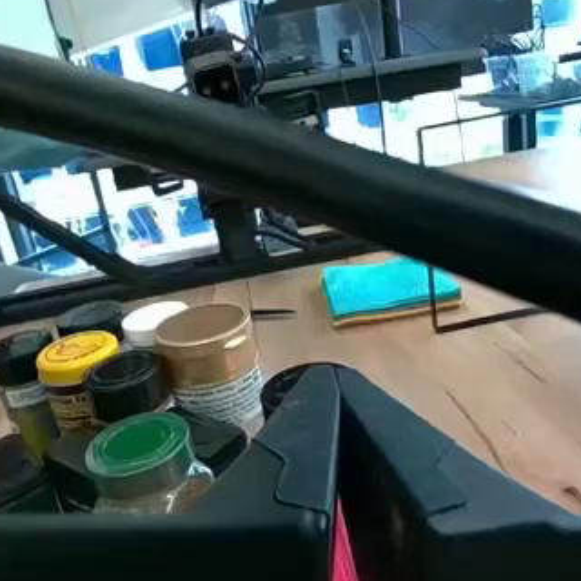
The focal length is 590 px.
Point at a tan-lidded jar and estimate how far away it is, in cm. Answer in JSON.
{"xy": [206, 344], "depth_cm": 33.6}
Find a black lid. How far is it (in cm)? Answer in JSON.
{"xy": [11, 353], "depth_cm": 37.6}
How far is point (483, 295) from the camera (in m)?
0.58
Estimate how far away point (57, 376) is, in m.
0.35
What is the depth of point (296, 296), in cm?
65.9
